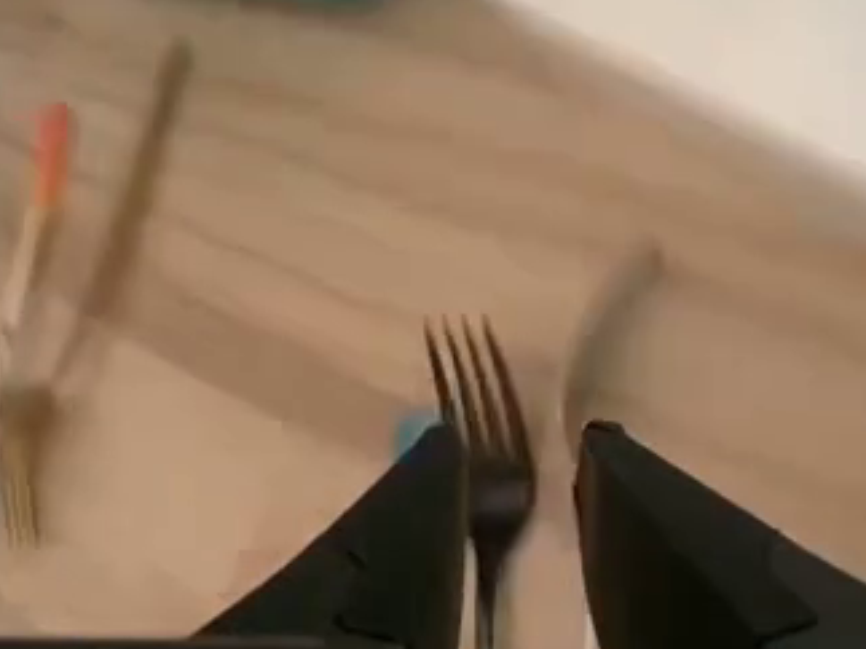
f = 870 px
Operator: If a box is put right beside the fork at (x=473, y=395) on its left-hand side in the picture, is it horizontally closer to the orange handle at (x=57, y=116) than the fork at (x=473, y=395) is?
A) yes
B) no
Robot: A
Operator: To bring the camera into contact with one of the orange handle at (x=57, y=116) or the fork at (x=473, y=395), which needs more travel?
A) the orange handle
B) the fork
Robot: A
Operator: With only the camera's flash lighting them and equally reflective surfaces, which should I tell someone will look brighter, the orange handle at (x=57, y=116) or the fork at (x=473, y=395)?
A) the fork
B) the orange handle
Robot: A
Operator: If the robot visits the orange handle at (x=57, y=116) first and then the fork at (x=473, y=395), which way does it travel between them, left or right?
A) left
B) right
Robot: B
